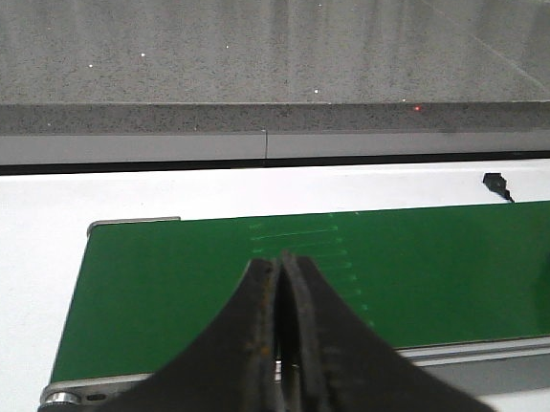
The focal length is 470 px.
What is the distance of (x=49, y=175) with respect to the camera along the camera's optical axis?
584 millimetres

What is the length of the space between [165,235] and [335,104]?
27.8 centimetres

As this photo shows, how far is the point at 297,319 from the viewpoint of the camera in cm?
8.9

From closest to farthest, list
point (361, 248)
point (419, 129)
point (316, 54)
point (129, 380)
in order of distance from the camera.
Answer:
point (129, 380)
point (361, 248)
point (419, 129)
point (316, 54)

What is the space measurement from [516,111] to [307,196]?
29.7 centimetres

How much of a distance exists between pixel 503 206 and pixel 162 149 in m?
0.40

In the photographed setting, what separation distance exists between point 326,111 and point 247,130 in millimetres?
102

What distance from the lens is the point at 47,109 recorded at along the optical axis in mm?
534

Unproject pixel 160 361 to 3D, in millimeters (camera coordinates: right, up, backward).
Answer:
(-75, -102, -315)

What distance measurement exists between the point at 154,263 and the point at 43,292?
13.2cm

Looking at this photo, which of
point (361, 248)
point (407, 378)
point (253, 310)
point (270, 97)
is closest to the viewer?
point (407, 378)

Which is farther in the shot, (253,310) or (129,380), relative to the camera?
(129,380)

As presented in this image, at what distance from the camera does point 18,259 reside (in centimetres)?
47.1

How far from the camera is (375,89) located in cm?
60.5

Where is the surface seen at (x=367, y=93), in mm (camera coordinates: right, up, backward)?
(119, 145, -596)

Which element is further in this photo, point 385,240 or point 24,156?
point 24,156

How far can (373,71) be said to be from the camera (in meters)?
0.66

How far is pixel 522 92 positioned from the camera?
0.62 metres

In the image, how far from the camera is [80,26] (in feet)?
2.43

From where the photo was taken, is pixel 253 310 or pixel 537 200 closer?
pixel 253 310

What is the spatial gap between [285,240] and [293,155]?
235 mm

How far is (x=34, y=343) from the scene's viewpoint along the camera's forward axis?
39.9 cm

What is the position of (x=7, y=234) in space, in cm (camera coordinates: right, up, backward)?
(-28.0, -3.0, -49.8)
